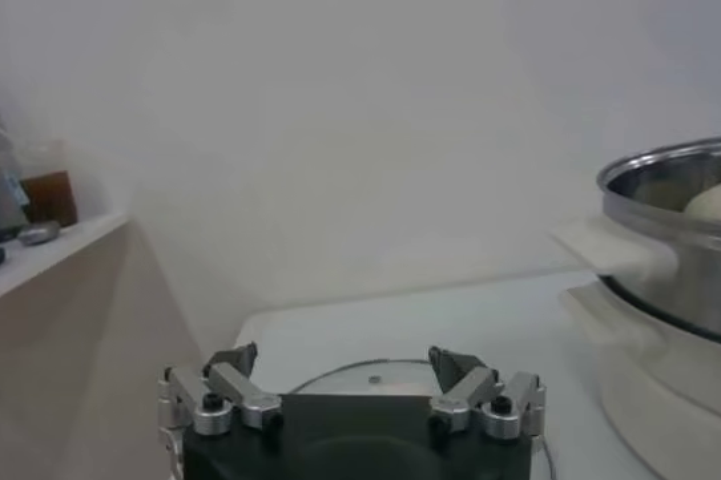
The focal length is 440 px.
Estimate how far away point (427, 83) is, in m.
0.616
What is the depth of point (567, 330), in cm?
53.6
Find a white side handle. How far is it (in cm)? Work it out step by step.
Location: (613, 250)
Edges: (562, 227), (668, 276)
Apparent span = √((668 − 562)² + (276 − 227)²) = 117 px
Real span ≈ 8.0 cm
Distance = focal length × real span ÷ apparent span = 440 × 8.0 ÷ 117 = 30.1 cm
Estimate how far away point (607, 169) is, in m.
0.378
